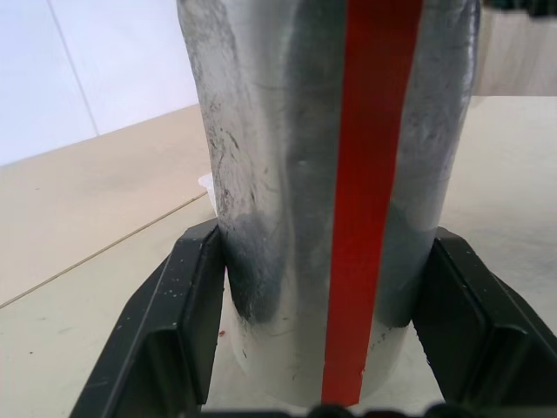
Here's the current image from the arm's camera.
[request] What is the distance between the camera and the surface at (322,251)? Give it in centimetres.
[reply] 6.4 cm
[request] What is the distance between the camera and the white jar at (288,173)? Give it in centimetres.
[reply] 6.0 cm
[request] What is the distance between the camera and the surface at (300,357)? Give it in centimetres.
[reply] 7.9 cm
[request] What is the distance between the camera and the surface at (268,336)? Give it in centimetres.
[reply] 8.0 cm
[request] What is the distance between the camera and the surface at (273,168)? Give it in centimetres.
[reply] 6.0 cm
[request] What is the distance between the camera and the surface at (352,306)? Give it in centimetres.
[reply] 7.1 cm
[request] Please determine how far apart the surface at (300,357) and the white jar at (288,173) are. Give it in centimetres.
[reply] 4.5 cm
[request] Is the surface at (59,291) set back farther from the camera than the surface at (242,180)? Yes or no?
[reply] Yes
